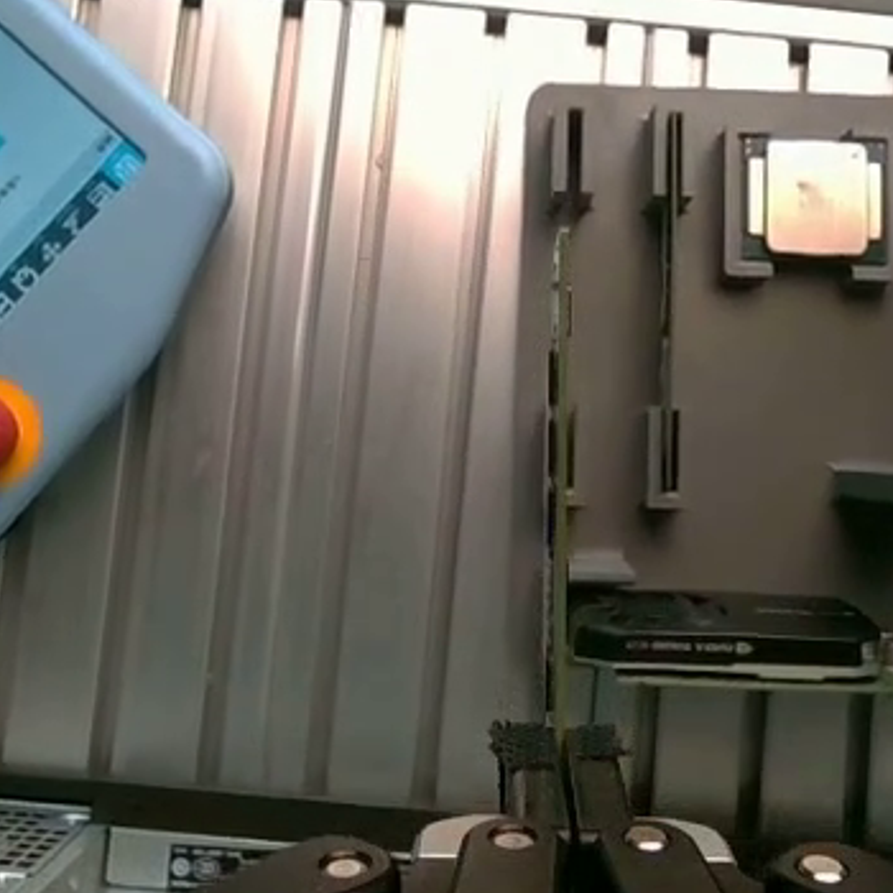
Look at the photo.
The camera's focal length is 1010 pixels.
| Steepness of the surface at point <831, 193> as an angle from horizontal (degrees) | 0 |
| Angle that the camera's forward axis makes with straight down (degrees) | 2 |
